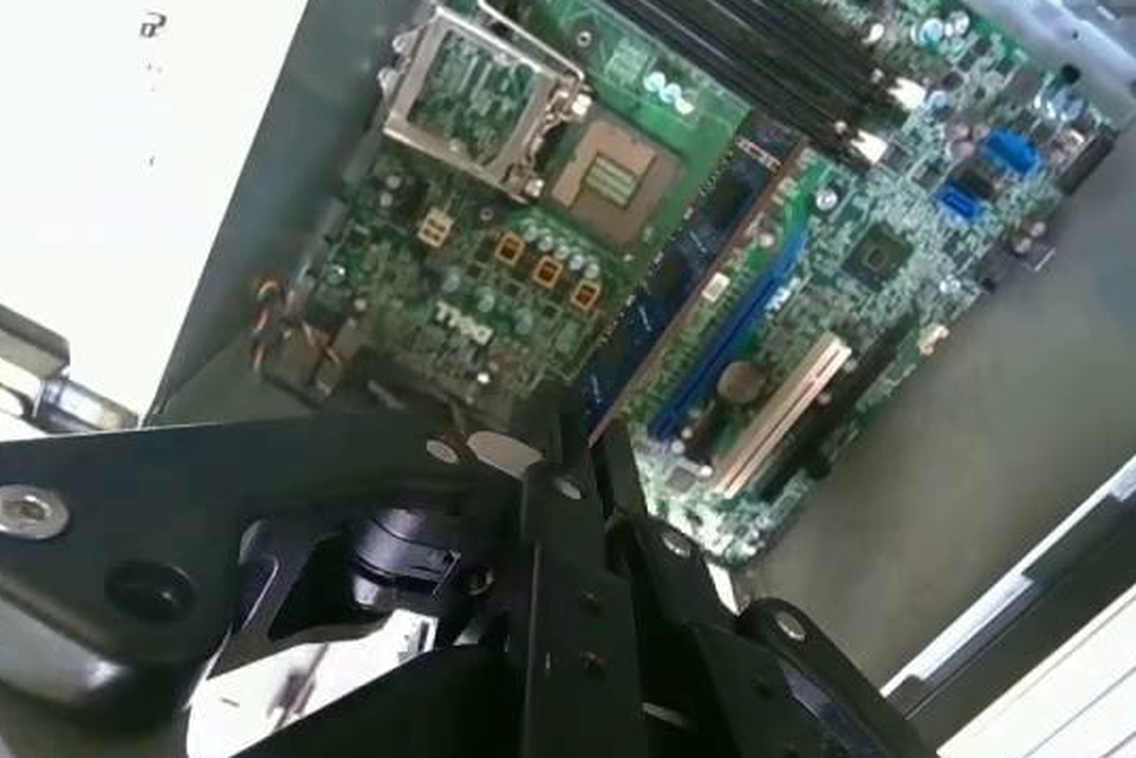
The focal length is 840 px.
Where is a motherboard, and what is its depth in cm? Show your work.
Location: (761, 272)
Edge pixels: (392, 63), (929, 355)
Apparent size = √((929 - 392)² + (355 - 63)²) = 611 px
Actual size ≈ 25.1 cm
Depth = focal length · actual size / apparent size = 840 · 25.1 / 611 = 34.5 cm
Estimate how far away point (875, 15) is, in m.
0.303
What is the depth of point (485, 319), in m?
0.366
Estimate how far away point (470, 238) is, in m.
0.349
